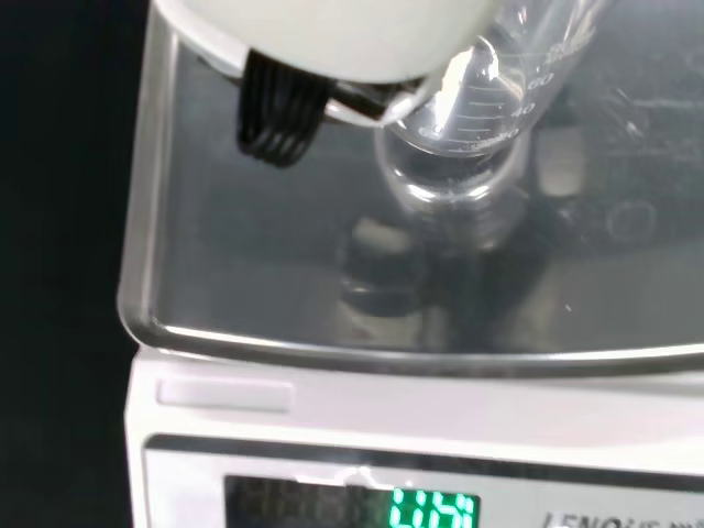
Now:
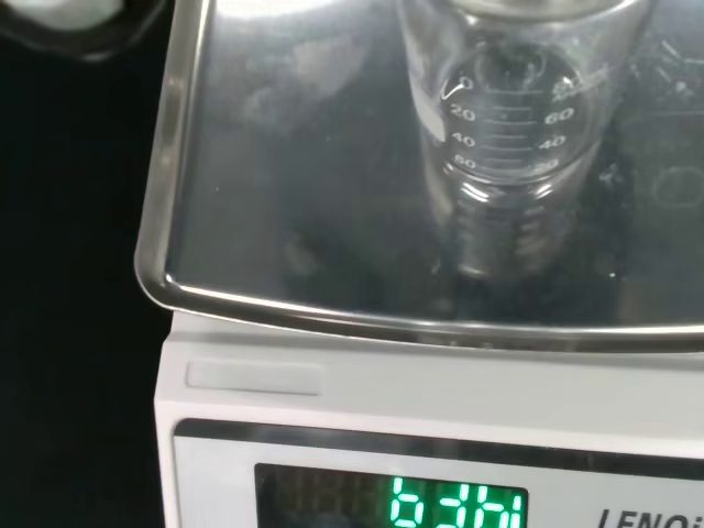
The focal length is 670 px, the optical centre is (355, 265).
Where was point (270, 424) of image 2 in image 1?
[239, 438]
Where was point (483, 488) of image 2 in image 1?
[438, 495]
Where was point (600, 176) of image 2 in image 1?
[559, 211]
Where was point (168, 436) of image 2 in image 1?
[140, 449]
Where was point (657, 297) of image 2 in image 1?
[603, 329]
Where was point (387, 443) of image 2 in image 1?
[352, 456]
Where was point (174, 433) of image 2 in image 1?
[145, 447]
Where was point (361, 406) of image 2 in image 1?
[328, 422]
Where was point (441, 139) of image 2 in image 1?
moved
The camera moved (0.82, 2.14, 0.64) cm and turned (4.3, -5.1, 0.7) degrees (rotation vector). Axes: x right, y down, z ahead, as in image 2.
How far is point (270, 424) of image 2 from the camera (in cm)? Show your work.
Match in image 1: (239, 438)
Lens distortion: small
Corrected for the turn = (239, 438) rotated by (-4.3, 5.1, -0.7) degrees = (300, 492)
Parallax in y = 492 - 424 = 68 px
Pixels from centre = 492 - 265 = 227 px
Depth = (focal length * move down - pixels from centre * move ahead) / parallax = (670 * 2.14 - 227 * 0.64) / 68 = (1433.8 - 145.28) / 68 = 1288.52 / 68 = 18.9 cm
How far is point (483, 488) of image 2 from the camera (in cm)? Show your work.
Match in image 1: (438, 495)
Lens distortion: small
Corrected for the turn = (438, 495) rotated by (-4.3, 5.1, -0.7) degrees = (506, 556)
Parallax in y = 556 - 488 = 68 px
Pixels from centre = 556 - 265 = 291 px
Depth = (focal length * move down - pixels from centre * move ahead) / parallax = (670 * 2.14 - 291 * 0.64) / 68 = (1433.8 - 186.24) / 68 = 1247.56 / 68 = 18.3 cm
